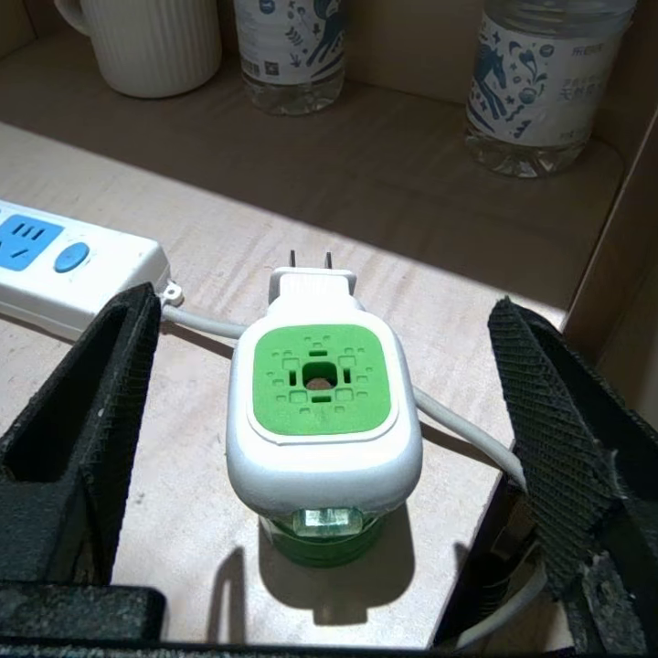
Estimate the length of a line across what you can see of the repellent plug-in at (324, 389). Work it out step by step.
Physical size ~ 9.9 cm
Opposite edges: (324, 268), (324, 566)
Size in pixels = 566 - 268 = 298 px
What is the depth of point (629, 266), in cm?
22.9
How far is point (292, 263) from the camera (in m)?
0.307
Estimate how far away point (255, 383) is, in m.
0.161
